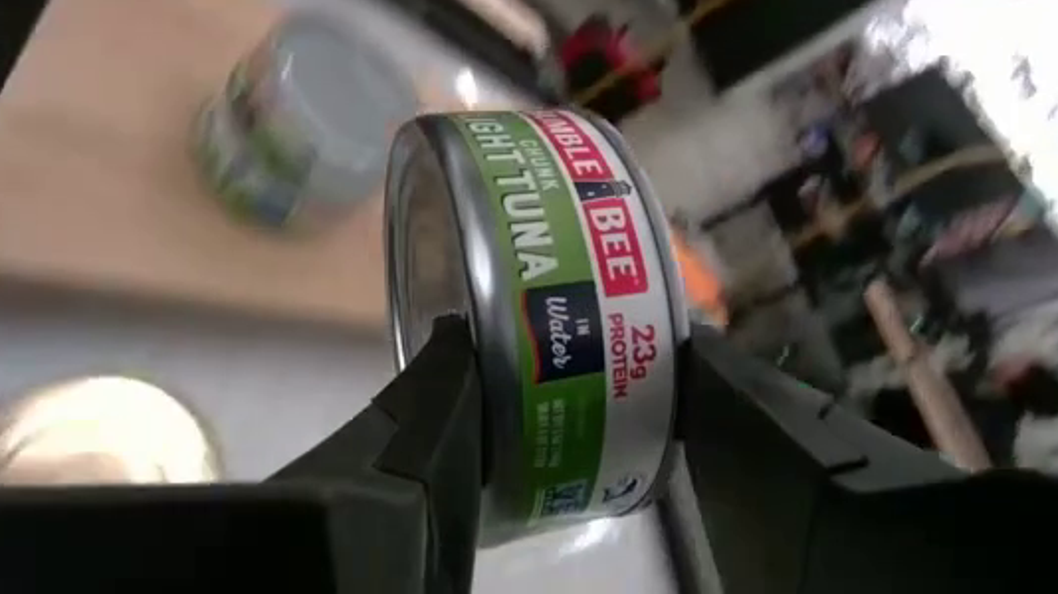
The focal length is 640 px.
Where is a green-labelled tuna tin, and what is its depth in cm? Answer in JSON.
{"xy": [526, 230], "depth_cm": 9.6}
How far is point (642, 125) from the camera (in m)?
3.821
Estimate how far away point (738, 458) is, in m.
0.078
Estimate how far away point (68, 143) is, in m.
0.245
